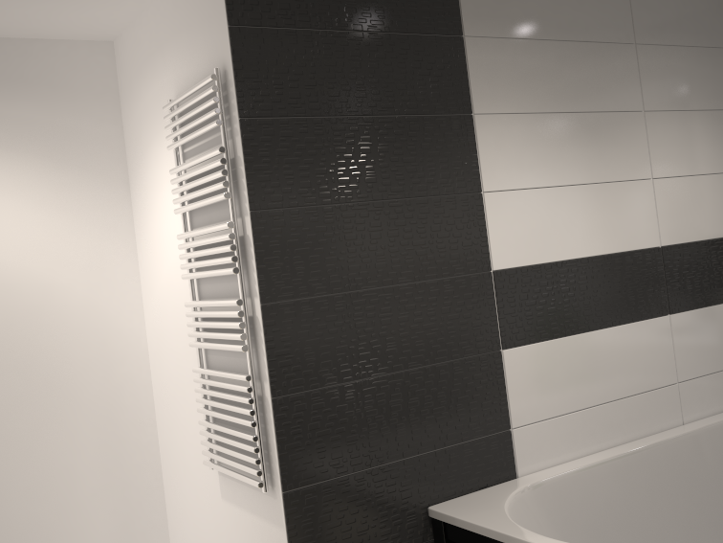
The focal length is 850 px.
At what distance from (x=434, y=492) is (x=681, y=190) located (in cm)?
169

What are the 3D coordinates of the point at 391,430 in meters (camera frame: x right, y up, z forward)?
(0.10, -0.51, 2.75)

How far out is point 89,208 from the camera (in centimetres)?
346

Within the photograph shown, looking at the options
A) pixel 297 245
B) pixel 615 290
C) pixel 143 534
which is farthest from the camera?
pixel 143 534

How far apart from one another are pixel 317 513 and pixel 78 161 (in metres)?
1.77

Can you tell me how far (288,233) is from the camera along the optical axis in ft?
8.50

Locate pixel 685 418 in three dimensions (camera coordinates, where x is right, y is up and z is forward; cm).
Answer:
(132, -60, 347)

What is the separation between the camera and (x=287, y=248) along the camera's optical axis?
2.59 m

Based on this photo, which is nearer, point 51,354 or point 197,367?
point 197,367

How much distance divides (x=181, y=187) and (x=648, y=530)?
2099 mm

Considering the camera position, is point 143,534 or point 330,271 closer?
point 330,271

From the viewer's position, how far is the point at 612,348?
3274 millimetres

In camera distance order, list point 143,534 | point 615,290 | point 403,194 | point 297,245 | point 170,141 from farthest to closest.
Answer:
point 143,534
point 615,290
point 170,141
point 403,194
point 297,245

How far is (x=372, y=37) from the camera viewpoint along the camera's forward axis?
278 centimetres

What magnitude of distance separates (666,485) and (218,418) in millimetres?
1713

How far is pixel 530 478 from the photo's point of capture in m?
2.97

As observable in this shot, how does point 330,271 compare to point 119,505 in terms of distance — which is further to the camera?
point 119,505

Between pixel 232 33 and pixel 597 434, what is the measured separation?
196 cm

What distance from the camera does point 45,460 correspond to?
11.0ft

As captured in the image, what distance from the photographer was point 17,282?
10.9ft

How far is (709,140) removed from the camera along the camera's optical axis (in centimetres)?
364

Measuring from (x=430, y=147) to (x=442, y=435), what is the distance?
0.97 metres

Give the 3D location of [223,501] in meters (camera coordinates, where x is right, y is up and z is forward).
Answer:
(-0.48, -0.79, 2.98)
